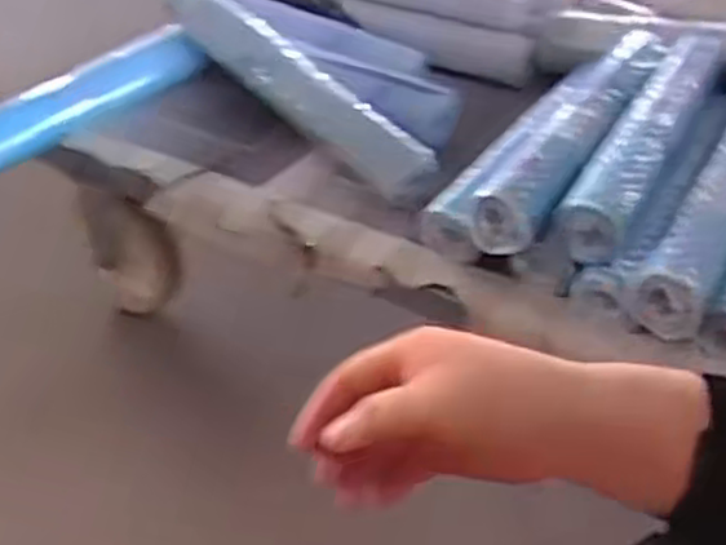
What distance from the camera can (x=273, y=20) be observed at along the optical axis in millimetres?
1213

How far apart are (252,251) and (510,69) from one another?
402 millimetres

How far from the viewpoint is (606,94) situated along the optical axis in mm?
985

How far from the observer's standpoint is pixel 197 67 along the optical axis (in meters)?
1.23

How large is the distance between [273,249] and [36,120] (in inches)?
14.12

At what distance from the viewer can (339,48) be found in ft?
3.87

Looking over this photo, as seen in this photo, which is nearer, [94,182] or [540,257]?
[540,257]

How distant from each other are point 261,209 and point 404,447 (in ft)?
1.96

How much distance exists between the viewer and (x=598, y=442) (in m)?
0.46

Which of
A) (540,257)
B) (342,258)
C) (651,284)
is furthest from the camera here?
(342,258)

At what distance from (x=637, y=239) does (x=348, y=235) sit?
0.940ft

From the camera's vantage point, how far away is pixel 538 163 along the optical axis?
2.954 ft

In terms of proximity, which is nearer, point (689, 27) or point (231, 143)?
point (689, 27)

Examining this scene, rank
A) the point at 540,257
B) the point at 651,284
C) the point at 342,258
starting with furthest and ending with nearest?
the point at 342,258
the point at 540,257
the point at 651,284

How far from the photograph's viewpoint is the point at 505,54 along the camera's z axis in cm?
117.9

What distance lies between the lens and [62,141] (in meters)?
1.15

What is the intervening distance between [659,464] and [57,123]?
89.7 centimetres

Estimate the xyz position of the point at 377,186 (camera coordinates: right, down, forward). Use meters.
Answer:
(0.016, -0.092, 1.043)

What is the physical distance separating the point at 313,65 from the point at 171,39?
0.20 m

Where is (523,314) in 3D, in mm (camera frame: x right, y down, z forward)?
(148, 39, 894)

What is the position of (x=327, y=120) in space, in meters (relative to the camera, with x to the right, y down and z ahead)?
(-0.040, -0.173, 1.110)

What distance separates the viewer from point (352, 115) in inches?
42.52
